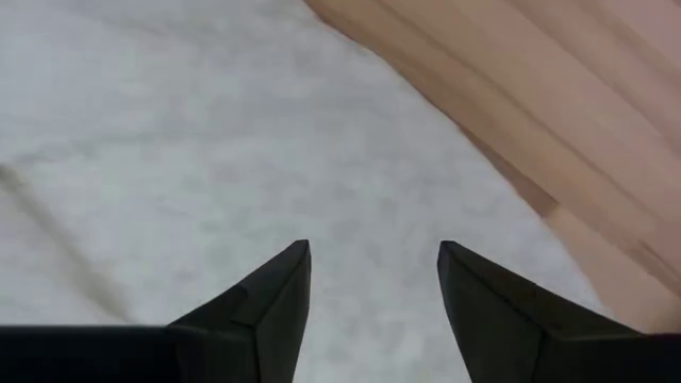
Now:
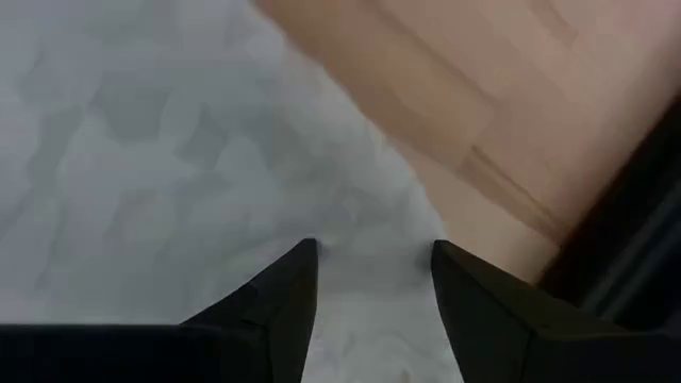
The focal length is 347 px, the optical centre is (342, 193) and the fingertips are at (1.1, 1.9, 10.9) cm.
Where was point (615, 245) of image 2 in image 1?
out of view
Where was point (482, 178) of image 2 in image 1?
[646, 260]
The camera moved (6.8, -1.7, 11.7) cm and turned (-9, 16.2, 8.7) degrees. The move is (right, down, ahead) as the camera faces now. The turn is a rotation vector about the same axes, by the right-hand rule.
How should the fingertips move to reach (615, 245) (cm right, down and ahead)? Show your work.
In image 1: out of view, so can't triangulate
Estimated depth: about 13.0 cm
Right of the camera: about 10.4 cm
Down from the camera: about 2.0 cm
Offset = (right, down, depth) - fingertips = (10.4, 2.0, 13.0) - (1.1, 1.9, 10.9) = (9.3, 0.1, 2.1) cm
Between the fingers? no
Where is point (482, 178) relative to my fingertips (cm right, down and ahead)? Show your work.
In image 1: (646, 260)
Lens distortion: small, but the parallax is too slight for a reliable depth
Estimated depth: about 12.4 cm
Right of the camera = (x - centre x) * depth / focal length = (482 - 342) * 12.4 / 347 = 5.0 cm
Down from the camera = (y - centre y) * depth / focal length = (178 - 193) * 12.4 / 347 = -0.5 cm
Offset = (right, down, depth) - fingertips = (5.0, -0.5, 12.4) - (1.1, 1.9, 10.9) = (3.9, -2.4, 1.5) cm
Between the fingers? no
